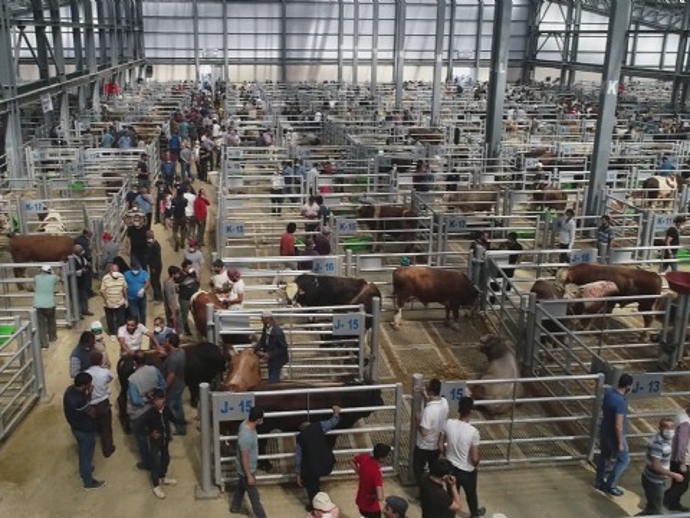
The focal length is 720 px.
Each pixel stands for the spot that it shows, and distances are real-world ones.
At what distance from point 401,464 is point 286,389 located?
158 centimetres

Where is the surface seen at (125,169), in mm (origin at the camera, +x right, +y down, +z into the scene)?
(-6460, -2649, 20763)

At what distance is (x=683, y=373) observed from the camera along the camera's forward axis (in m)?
8.48

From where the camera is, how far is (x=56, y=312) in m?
12.5

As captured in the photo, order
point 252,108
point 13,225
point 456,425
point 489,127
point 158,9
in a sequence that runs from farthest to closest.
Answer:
1. point 158,9
2. point 252,108
3. point 489,127
4. point 13,225
5. point 456,425

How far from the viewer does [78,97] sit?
111ft

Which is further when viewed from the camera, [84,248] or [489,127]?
[489,127]

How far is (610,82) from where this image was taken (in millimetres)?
15904

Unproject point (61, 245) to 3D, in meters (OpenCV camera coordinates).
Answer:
(-5.52, -0.27, 13.61)

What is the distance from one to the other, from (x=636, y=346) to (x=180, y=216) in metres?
9.73

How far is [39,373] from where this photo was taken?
378 inches

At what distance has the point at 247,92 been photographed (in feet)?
135

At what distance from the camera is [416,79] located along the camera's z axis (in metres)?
58.1

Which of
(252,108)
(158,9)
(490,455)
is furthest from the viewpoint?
(158,9)

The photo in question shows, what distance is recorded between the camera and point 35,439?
882 centimetres

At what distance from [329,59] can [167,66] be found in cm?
1281

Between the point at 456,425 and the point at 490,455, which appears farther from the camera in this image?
the point at 490,455

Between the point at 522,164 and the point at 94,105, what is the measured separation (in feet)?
74.8

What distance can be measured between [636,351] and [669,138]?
18.3 meters

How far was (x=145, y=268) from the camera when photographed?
13.5 meters

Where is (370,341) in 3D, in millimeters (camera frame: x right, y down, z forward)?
(368, 1229, 10714)

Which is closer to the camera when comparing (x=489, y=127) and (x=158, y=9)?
(x=489, y=127)

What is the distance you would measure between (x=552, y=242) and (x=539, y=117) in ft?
75.1
